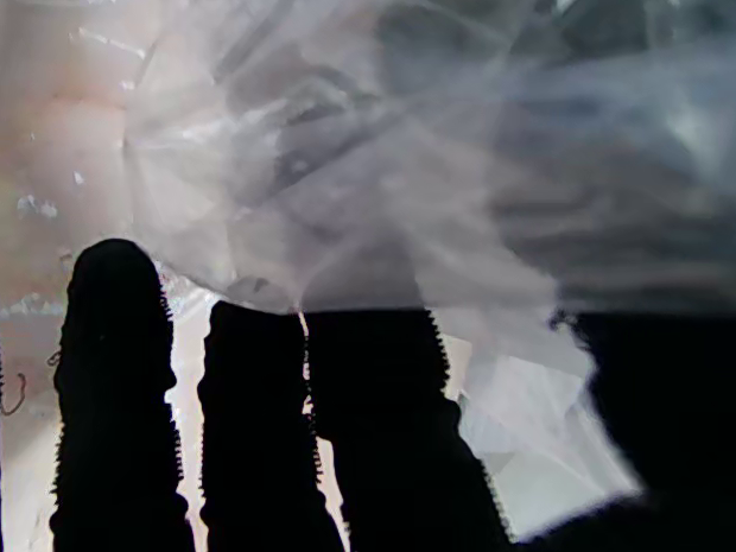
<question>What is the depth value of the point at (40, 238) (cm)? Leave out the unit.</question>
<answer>23.3</answer>
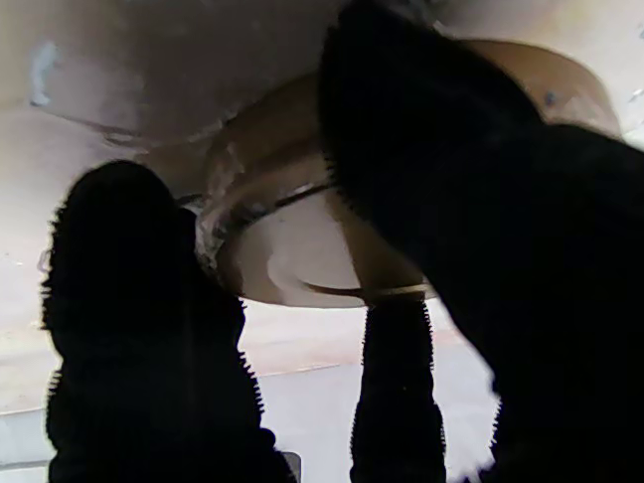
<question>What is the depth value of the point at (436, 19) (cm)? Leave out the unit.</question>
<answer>8.1</answer>
